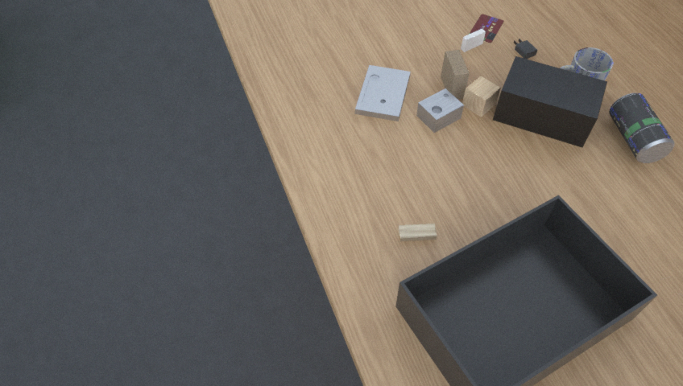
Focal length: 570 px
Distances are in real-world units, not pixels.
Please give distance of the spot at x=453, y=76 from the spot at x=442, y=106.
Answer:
65 mm.
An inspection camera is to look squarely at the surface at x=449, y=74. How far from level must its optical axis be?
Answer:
1 degree.
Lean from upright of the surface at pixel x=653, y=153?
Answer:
0 degrees.
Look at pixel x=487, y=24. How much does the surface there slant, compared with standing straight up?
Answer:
90 degrees.
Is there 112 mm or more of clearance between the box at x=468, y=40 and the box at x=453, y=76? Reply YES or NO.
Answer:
NO.
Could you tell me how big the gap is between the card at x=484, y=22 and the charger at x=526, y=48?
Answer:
43 mm.
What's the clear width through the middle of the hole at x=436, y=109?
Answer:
20 mm.
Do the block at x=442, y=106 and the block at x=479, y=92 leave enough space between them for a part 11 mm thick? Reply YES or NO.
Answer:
YES.
